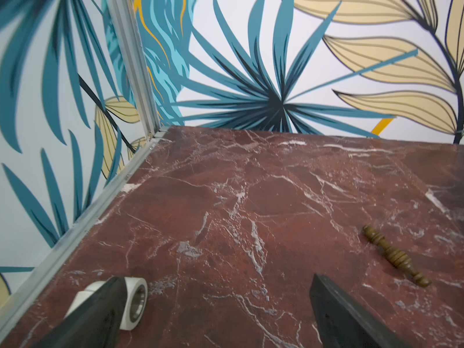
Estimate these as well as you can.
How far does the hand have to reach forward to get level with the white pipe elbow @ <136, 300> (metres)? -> 0.051m
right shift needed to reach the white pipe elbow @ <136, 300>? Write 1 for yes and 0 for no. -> 0
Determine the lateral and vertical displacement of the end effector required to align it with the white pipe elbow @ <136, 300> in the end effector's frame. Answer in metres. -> 0.077m to the left, 0.096m down
